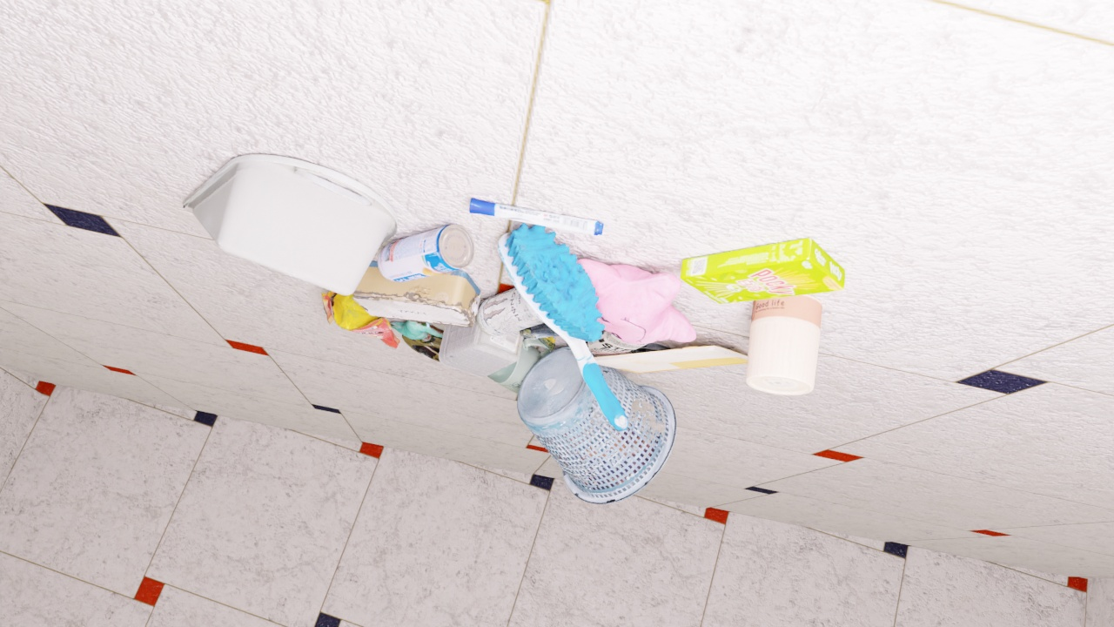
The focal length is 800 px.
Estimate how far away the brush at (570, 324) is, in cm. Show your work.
Edges: (500, 238), (628, 420)
Real size across the view ≈ 26.5 cm
Apparent size = √((628 - 500)² + (420 - 238)²) = 223 px
Depth = focal length · real size / apparent size = 800 · 26.5 / 223 = 95.1 cm
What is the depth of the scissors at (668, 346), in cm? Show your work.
Edges: (632, 351), (738, 350)
Real size across the view ≈ 16.3 cm
Apparent size = √((738 - 632)² + (351 - 350)²) = 106 px
Depth = focal length · real size / apparent size = 800 · 16.3 / 106 = 123.0 cm
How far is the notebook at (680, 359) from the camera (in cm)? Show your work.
Edges: (600, 365), (738, 352)
Real size across the view ≈ 20.8 cm
Apparent size = √((738 - 600)² + (365 - 352)²) = 139 px
Depth = focal length · real size / apparent size = 800 · 20.8 / 139 = 119.7 cm
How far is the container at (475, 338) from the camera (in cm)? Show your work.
Edges: (487, 302), (439, 351)
Real size across the view ≈ 10.4 cm
Apparent size = √((487 - 439)² + (351 - 302)²) = 69 px
Depth = focal length · real size / apparent size = 800 · 10.4 / 69 = 120.6 cm
